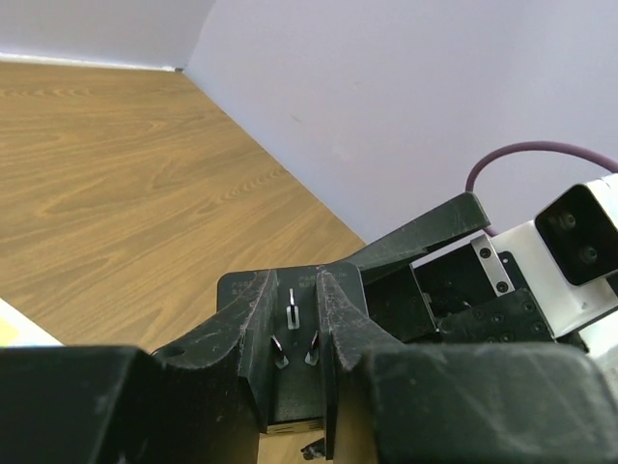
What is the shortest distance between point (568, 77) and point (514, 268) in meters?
0.513

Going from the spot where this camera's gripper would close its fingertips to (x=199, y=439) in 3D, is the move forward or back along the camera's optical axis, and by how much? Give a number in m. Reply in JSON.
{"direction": "back", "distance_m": 0.092}

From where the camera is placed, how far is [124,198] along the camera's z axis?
43.4 centimetres

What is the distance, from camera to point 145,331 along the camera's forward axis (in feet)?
1.121

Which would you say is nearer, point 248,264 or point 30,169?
point 30,169

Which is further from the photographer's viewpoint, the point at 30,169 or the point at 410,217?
the point at 410,217

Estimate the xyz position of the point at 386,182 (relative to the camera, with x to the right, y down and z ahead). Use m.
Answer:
(0.142, -0.104, 0.715)

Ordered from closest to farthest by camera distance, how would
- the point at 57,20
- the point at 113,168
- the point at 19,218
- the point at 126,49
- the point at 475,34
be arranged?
the point at 19,218
the point at 113,168
the point at 57,20
the point at 475,34
the point at 126,49

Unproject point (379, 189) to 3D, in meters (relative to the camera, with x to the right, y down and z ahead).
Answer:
(0.131, -0.091, 0.725)

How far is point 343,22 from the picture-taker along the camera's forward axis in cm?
64.7

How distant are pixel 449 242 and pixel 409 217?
0.536 m

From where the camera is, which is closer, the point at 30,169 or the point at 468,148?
the point at 30,169

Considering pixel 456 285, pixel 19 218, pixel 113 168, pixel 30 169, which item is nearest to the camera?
pixel 456 285

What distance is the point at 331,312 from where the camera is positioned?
9.9 centimetres

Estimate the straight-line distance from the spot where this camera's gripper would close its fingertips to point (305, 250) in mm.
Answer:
437

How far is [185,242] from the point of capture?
0.446m

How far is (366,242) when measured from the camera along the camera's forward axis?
2.439ft

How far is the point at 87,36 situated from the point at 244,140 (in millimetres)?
286

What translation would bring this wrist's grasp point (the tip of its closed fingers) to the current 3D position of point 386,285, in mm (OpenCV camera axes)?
(50, 12, 75)

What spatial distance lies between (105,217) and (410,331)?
1.118ft

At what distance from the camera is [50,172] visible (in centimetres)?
39.6

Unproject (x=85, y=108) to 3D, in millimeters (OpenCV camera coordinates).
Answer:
(-302, -171, 499)

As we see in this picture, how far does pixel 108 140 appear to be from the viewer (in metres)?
0.484

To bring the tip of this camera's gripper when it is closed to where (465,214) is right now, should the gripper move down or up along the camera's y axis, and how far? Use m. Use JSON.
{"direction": "up", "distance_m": 0.028}

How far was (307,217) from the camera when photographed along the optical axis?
0.663 meters

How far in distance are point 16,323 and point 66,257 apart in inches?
3.80
